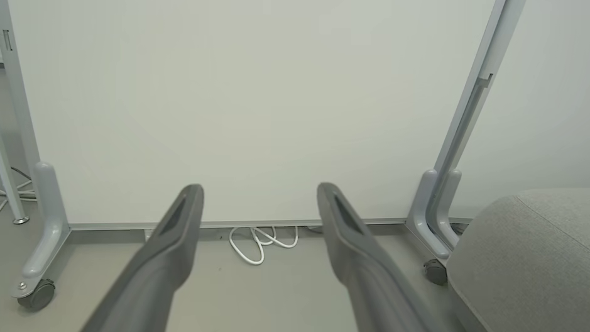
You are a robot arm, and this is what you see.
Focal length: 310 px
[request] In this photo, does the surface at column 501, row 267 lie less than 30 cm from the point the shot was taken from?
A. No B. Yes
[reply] A. No
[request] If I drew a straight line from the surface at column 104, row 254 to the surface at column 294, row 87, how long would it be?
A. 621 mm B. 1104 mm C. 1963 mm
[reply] A. 621 mm
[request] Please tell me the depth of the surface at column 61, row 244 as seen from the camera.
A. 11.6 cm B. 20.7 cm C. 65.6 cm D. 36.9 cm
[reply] C. 65.6 cm
